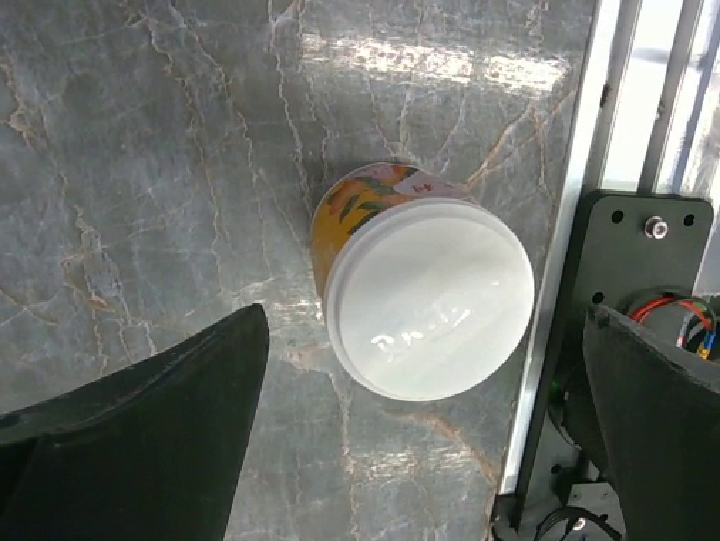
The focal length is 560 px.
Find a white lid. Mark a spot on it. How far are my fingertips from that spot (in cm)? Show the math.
Where the fingertips would meet: pixel (424, 326), depth ≈ 14.9 cm
White lid: pixel (429, 289), depth ≈ 16.4 cm
Forward = object depth - fingertip depth = 16.4 - 14.9 = 1.5 cm
Right of the fingertips ≈ 0.1 cm
Down from the fingertips ≈ -0.9 cm
Total distance = √(forward² + right² + down²) = √(1.5² + 0.1² + (-0.9)²) = 1.8 cm
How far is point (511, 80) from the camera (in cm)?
22.5
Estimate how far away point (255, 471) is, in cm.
25.7
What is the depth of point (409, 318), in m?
0.166
